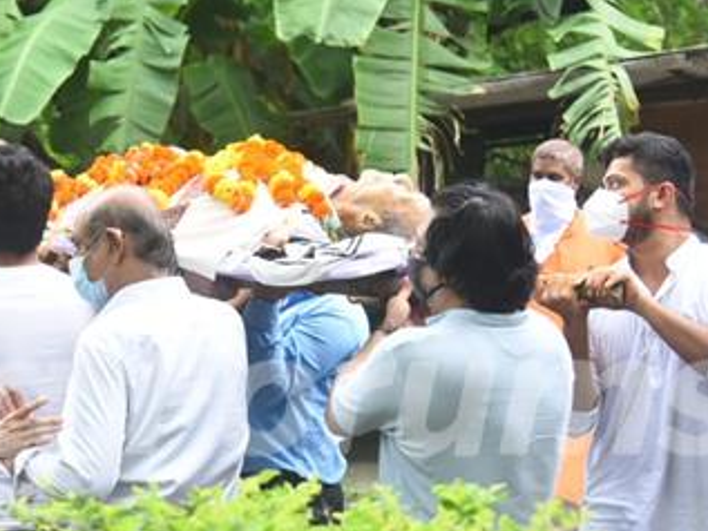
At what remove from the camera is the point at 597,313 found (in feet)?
20.6

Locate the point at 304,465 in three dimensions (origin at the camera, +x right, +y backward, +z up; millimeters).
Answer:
(-156, -6772, -630)

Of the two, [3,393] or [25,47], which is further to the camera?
[25,47]

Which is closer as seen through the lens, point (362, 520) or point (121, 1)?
point (362, 520)

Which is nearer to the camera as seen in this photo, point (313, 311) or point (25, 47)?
point (313, 311)

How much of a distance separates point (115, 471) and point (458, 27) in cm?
900

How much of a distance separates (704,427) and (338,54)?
7.14 m

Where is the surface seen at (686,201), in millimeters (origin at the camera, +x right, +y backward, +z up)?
(959, -6272, 185)

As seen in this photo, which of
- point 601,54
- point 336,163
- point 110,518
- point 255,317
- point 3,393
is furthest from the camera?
point 336,163

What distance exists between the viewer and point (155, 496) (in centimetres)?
358

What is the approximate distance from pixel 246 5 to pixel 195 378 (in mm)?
8756

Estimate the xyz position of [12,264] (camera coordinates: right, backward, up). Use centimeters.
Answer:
(-96, -599, 0)

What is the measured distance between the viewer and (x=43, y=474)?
525 cm

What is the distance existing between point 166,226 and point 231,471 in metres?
0.68

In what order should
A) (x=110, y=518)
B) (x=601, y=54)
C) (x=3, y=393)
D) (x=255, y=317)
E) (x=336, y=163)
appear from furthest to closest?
(x=336, y=163), (x=601, y=54), (x=255, y=317), (x=3, y=393), (x=110, y=518)

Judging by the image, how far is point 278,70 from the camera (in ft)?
47.6

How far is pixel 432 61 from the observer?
1236cm

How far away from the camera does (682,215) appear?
6.28m

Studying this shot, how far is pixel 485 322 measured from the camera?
5.51m

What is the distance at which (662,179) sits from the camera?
6.19 meters

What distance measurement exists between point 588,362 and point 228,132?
7.26 metres

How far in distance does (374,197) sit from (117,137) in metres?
5.64

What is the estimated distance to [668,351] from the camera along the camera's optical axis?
6.17m
